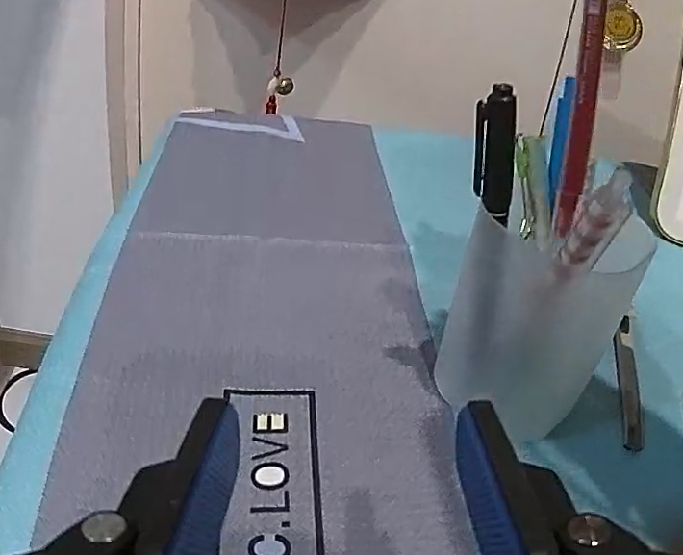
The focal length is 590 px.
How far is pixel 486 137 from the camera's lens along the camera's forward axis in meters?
0.201

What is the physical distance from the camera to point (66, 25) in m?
0.570

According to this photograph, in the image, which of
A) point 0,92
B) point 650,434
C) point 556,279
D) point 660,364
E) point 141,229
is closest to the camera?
point 556,279

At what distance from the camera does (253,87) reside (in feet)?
2.257

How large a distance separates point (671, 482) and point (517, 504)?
7.94 inches

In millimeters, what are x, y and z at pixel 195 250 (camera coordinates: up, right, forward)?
(15, -82, 326)

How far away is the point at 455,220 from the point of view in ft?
1.285

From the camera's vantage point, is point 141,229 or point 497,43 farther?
point 497,43

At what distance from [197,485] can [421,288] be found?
0.813ft

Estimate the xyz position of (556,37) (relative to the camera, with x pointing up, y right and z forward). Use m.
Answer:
(0.293, 0.262, 0.646)

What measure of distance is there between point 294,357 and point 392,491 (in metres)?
0.081

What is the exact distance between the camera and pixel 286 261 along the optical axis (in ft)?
1.085

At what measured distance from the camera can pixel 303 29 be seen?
64.5 cm

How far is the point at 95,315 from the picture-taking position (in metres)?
0.272

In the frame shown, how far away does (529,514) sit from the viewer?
8.1 cm

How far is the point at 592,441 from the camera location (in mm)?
249

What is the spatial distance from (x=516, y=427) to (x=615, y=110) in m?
0.611

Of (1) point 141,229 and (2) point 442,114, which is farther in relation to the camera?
(2) point 442,114

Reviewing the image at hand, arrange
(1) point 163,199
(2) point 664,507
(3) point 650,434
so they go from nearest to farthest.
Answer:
(2) point 664,507 → (3) point 650,434 → (1) point 163,199

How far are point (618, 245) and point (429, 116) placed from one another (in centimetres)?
51.9

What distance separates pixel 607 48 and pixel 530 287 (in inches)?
22.79

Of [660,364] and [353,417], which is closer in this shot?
[353,417]

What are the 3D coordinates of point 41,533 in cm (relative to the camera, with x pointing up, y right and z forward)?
(-9.2, -10.7, 17.7)
